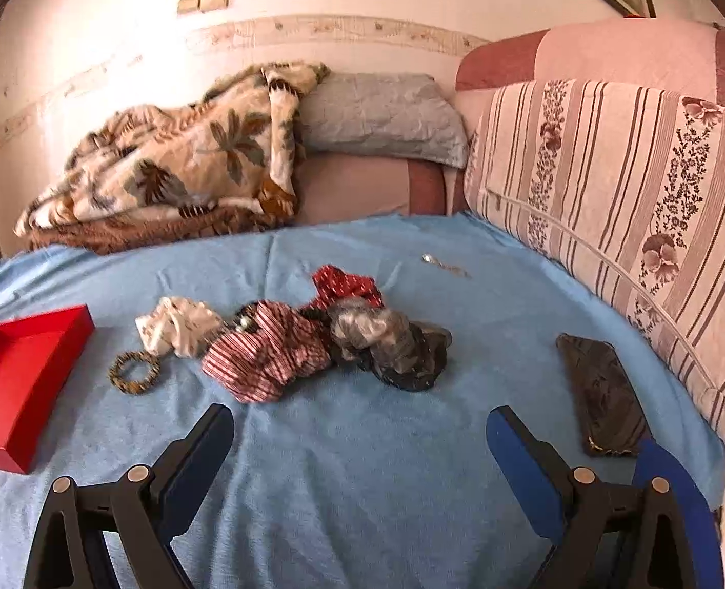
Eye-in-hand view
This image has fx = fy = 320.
Prompt: Compute the depth of the grey-black gauzy scrunchie @ (391, 347) in camera coordinates. Tell me briefly.
Response: Approximately 0.211 m.

Prompt: How much distance separates the camera from the red-and-white checked scrunchie @ (268, 352)? Tell me briefly.
Response: Roughly 0.222 m from the viewpoint.

Prompt: I'd like the distance from the camera to the surface at (233, 184). Answer in a sentence.
Response: The surface at (233, 184) sits about 0.573 m away.

Prompt: What depth does the camera see the dark phone-like slab @ (604, 396) at? Answer in a sentence.
Response: The dark phone-like slab @ (604, 396) sits about 0.212 m away.

